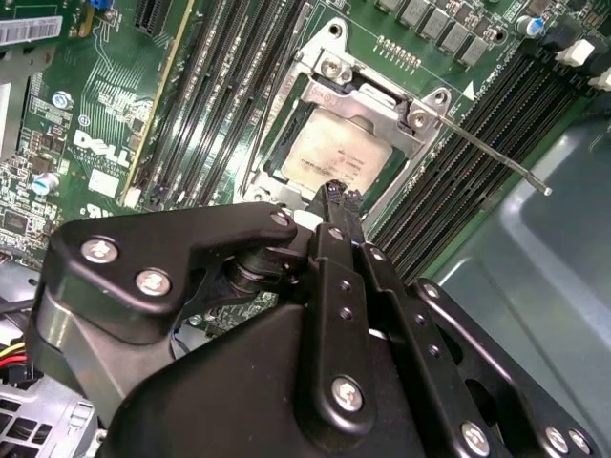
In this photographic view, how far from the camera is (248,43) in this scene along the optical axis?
0.512 ft

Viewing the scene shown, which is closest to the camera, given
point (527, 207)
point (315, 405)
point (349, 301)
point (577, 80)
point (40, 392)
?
point (315, 405)

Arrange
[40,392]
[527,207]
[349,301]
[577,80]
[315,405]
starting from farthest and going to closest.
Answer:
[40,392], [527,207], [577,80], [349,301], [315,405]

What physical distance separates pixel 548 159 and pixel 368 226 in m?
0.095

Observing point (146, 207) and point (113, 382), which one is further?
point (146, 207)

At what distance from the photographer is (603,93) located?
0.168 metres

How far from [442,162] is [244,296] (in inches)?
4.83

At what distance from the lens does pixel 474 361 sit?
0.341 feet

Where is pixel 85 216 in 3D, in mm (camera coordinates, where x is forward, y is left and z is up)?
(200, 116, 5)

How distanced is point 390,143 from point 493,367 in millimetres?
106

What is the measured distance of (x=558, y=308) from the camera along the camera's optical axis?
14.9cm

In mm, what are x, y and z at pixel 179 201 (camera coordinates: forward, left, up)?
(193, 64, 12)

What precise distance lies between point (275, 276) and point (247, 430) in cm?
5.9

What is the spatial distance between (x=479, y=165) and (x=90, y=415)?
0.266m

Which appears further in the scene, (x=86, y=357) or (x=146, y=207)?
(x=146, y=207)

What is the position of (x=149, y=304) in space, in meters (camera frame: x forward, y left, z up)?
(0.066, 0.027, -0.014)

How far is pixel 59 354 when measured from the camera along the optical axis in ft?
0.243

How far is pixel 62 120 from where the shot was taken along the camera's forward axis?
0.172 m

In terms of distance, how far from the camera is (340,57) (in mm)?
157

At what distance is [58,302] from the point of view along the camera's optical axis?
0.069 m

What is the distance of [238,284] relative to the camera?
0.112 m

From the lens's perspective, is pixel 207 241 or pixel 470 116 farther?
pixel 470 116

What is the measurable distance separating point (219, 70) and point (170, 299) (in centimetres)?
12.1
